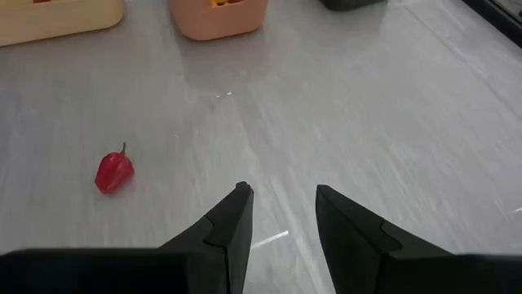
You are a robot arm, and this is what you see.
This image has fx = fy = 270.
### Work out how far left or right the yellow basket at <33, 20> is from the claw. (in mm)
Left by 287 mm

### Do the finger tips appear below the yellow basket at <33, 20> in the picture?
Yes

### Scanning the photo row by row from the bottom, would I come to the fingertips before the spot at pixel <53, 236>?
No

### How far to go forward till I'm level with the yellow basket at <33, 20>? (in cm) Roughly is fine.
26 cm

